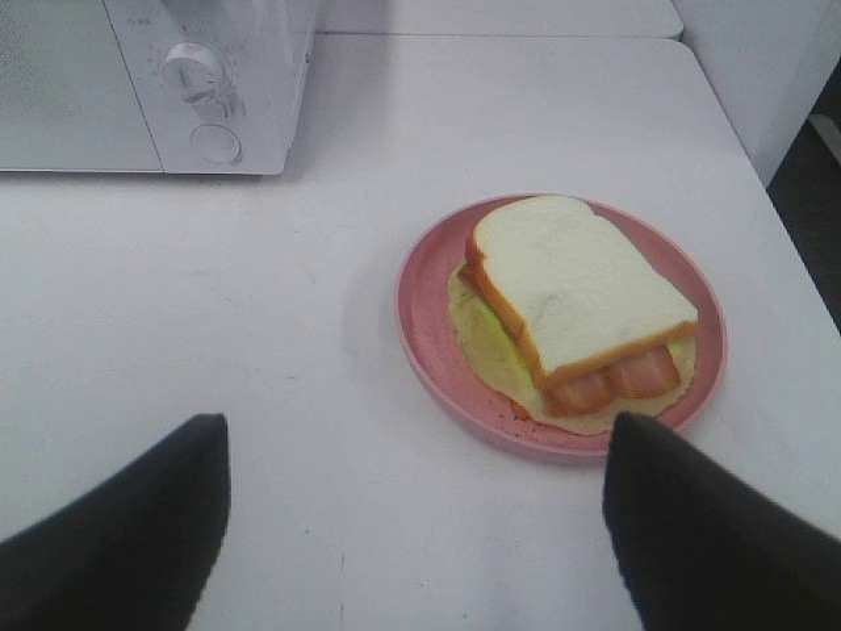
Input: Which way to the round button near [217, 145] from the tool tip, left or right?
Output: Left, I think.
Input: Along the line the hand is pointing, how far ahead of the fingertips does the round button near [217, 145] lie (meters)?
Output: 0.401 meters along the approach axis.
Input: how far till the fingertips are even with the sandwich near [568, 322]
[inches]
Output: Estimated 9.8 inches.
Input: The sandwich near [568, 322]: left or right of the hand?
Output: Should be right.
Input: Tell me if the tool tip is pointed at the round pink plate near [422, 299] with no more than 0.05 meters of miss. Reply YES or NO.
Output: NO.
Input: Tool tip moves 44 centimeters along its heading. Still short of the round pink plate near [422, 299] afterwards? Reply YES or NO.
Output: NO.
